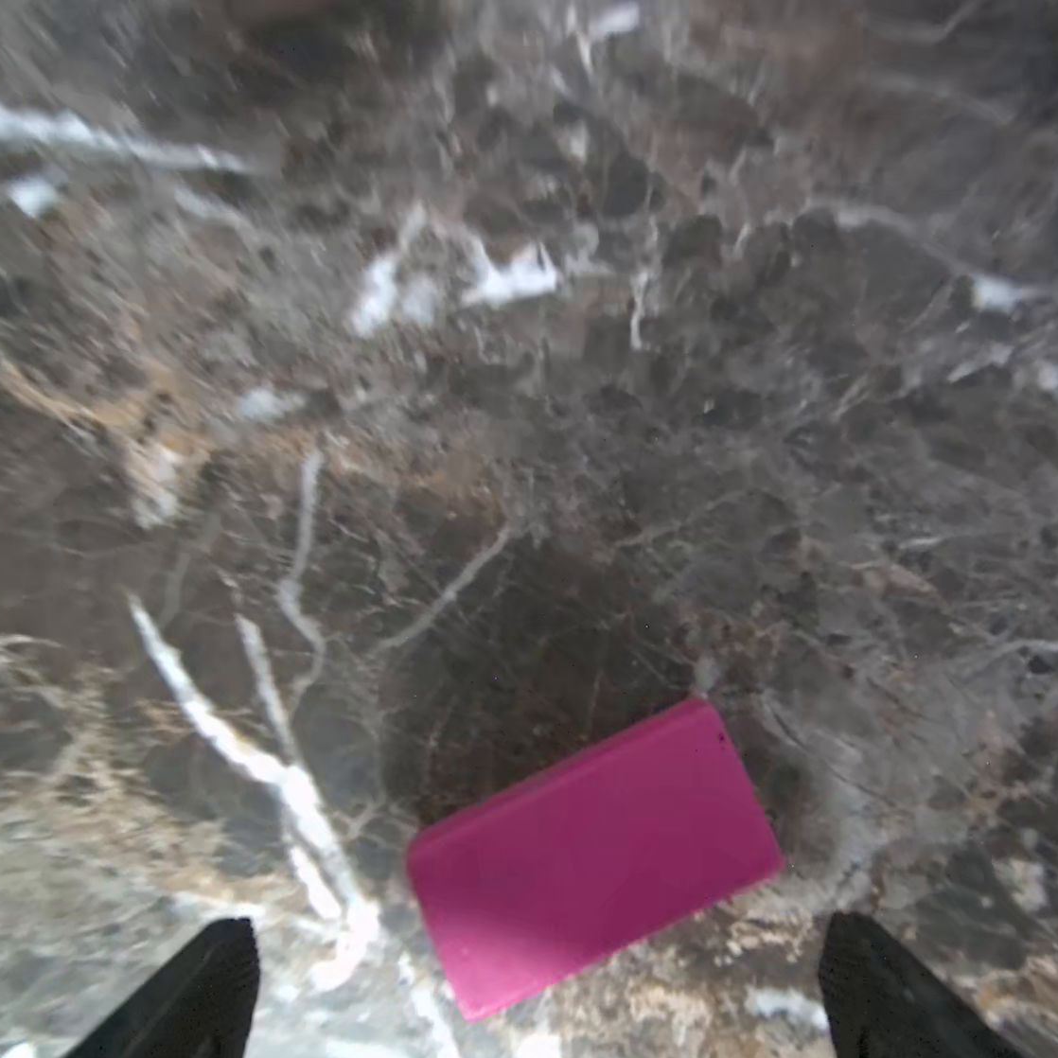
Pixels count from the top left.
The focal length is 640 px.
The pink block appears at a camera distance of 4 in.
